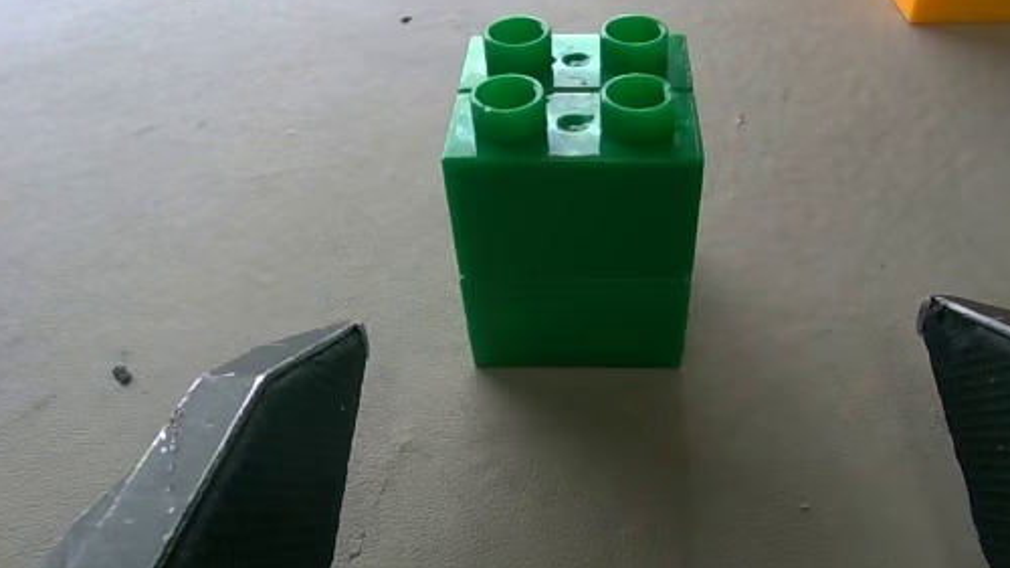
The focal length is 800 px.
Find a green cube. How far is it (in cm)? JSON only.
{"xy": [574, 197], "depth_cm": 10.2}
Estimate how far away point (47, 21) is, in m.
0.22
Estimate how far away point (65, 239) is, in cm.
15.1
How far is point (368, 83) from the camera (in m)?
0.19
